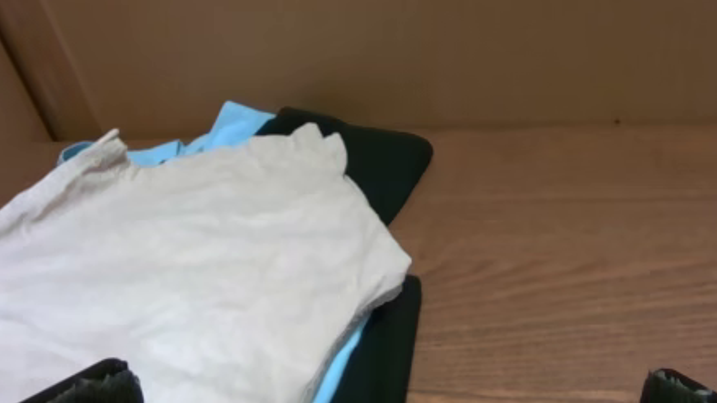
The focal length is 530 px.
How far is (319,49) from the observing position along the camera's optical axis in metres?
0.578

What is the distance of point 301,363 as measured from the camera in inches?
11.38

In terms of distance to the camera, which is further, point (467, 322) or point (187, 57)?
point (187, 57)

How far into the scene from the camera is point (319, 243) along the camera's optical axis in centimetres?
36.5

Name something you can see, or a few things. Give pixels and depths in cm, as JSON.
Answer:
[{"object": "khaki shorts", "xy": [146, 283], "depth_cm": 34.2}, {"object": "blue shirt", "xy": [234, 128], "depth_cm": 57.3}, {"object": "brown cardboard wall", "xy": [487, 5], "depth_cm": 52.1}, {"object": "black trousers", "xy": [374, 160], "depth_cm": 52.3}]

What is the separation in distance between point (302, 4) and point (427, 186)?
23.1cm

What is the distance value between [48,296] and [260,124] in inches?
11.22

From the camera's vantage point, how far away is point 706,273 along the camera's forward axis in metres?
0.352

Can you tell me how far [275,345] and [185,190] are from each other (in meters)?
0.225

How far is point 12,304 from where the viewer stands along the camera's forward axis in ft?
1.097

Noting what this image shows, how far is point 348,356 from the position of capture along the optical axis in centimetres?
31.6

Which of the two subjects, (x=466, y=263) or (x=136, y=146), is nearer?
(x=466, y=263)

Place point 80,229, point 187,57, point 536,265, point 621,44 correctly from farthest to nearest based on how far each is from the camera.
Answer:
point 187,57 > point 621,44 > point 80,229 > point 536,265

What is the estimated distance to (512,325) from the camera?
33.1cm

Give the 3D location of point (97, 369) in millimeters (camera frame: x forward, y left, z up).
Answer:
(89, 42, -27)

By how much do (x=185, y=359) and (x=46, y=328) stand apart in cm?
9.6

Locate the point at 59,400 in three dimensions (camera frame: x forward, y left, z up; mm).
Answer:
(78, 43, -28)

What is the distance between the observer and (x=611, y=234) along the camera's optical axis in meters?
0.403
